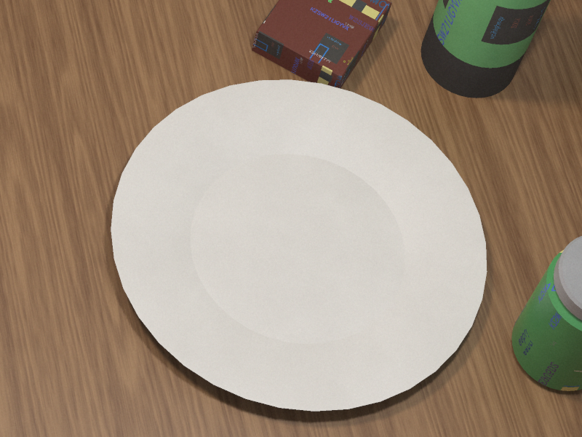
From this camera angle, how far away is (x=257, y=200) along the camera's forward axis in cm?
128.5

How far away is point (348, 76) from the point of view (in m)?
1.36

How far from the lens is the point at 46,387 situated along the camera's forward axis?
1186mm

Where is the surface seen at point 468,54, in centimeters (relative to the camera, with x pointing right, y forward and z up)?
(13.1, 132.8, 12.2)

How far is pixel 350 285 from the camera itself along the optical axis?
4.142ft

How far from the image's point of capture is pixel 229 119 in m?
1.31

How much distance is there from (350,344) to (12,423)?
0.24 metres

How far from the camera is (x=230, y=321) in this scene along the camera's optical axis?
4.036 ft

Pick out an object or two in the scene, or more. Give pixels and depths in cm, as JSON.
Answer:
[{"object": "plate", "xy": [299, 245], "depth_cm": 127.2}]

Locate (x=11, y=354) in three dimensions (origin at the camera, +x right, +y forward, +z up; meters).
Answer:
(-0.187, 1.195, -0.091)

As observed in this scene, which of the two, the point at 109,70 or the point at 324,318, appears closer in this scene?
the point at 324,318

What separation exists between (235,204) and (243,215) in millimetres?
10

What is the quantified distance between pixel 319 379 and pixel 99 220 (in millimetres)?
194

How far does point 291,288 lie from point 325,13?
22.9 centimetres

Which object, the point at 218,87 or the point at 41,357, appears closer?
the point at 41,357

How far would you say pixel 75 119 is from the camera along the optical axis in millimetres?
1299

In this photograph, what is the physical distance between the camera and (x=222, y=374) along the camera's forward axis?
1196 mm
